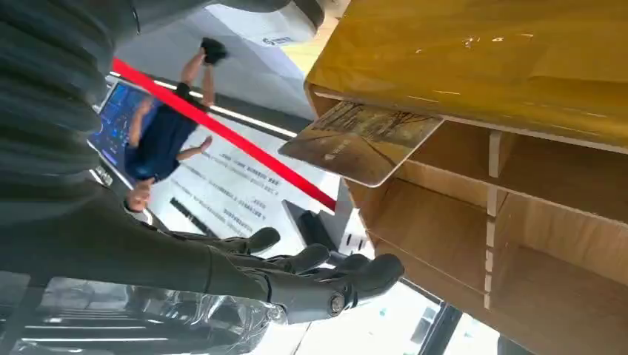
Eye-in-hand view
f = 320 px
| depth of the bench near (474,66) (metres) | 0.121 |
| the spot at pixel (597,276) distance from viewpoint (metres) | 0.191 |
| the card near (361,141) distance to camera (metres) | 0.128 |
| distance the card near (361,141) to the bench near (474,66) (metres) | 0.051 |
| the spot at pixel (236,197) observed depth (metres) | 3.719 |
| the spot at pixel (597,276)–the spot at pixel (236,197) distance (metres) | 3.690 |
